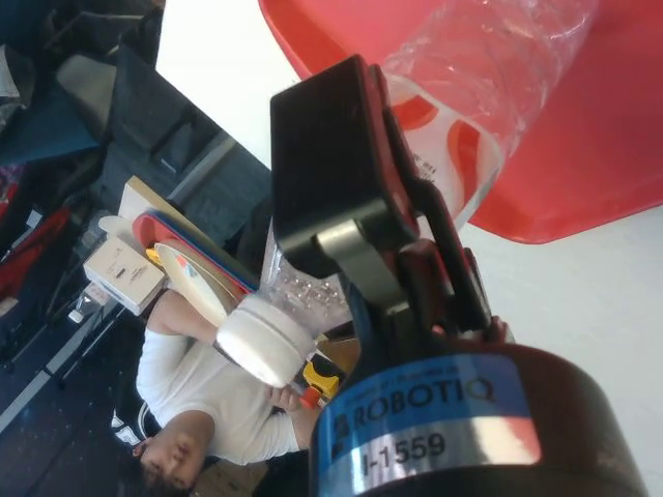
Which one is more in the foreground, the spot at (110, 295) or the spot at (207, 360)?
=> The spot at (110, 295).
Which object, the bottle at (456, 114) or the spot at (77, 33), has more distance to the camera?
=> The spot at (77, 33).
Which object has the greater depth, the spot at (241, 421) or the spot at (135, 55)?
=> The spot at (241, 421).
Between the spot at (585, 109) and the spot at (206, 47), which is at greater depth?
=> The spot at (206, 47).
